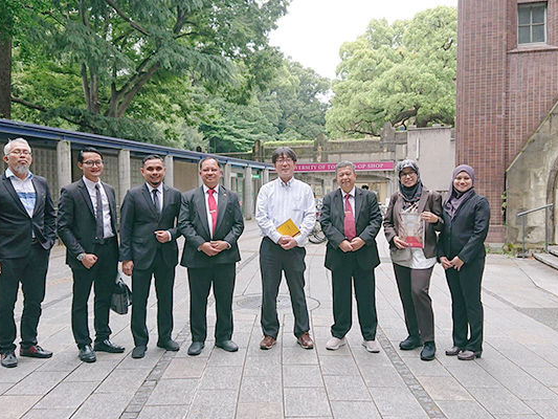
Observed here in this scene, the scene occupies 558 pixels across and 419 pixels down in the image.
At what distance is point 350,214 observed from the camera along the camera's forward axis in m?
4.61

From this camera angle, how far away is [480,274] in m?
4.37

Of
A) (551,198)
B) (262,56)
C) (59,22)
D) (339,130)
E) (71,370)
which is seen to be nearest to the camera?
(71,370)

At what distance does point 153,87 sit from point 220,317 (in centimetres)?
1953

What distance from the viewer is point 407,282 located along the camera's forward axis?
4.59 metres

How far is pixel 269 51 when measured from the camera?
20.7 meters

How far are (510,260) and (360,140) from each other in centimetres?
2352

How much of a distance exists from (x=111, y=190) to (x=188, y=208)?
30.7 inches

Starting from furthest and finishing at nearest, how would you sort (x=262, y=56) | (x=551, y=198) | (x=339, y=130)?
(x=339, y=130), (x=262, y=56), (x=551, y=198)

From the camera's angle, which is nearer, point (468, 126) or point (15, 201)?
point (15, 201)

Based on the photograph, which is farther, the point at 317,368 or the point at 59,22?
the point at 59,22

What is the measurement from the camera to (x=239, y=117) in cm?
4616

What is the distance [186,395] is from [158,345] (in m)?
1.17

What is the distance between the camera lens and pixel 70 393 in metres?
3.51

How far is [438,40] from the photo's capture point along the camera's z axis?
120 ft

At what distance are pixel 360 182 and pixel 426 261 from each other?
3260cm

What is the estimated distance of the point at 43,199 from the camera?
4.29 metres

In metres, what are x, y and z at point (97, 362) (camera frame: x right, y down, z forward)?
(-1.62, 1.37, 4.17)

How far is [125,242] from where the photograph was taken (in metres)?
4.34

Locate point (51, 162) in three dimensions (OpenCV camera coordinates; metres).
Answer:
(-6.79, -1.39, 13.94)

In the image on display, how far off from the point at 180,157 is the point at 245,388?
1667 centimetres

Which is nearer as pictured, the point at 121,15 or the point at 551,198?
the point at 551,198

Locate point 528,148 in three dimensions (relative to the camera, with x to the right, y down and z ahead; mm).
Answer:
(6194, -1523, 11809)
